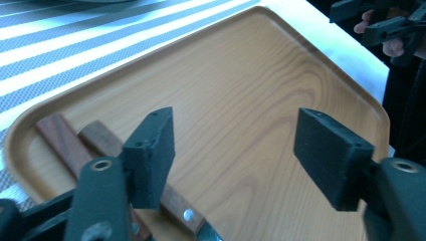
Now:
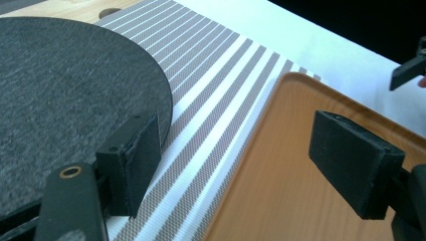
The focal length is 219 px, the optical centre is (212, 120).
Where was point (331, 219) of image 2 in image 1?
[259, 89]
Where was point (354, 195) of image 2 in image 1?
on the gripper
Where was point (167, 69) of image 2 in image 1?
out of view
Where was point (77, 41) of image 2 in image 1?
out of view
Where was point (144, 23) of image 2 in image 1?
out of view
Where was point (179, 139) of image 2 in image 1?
[162, 10]
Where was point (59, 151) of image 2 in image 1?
out of view
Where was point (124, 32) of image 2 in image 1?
out of view
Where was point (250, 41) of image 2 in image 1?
out of view
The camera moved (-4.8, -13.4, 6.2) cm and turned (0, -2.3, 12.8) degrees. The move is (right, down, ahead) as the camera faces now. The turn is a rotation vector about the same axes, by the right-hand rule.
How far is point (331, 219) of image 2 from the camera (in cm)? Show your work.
Same point in image 1: (259, 89)
Lens distortion: small
Corrected for the turn = (259, 89) rotated by (0, 2.3, -12.8) degrees = (260, 78)
Shift in y = 78 − 219 = -141 px
Pixels from centre = 78 − 120 = -42 px
Depth = (focal length × move down − pixels from centre × move ahead) ÷ shift = (219 × (-13.4) − (-42) × 6.2) ÷ (-141) = (-2934.6 − (-260.4)) ÷ (-141) = -2674.2 ÷ (-141) = 19.0 cm
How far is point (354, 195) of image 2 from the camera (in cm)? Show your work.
Same point in image 1: it moves with the camera, so can't triangulate
Depth by eye ≈ 7.5 cm
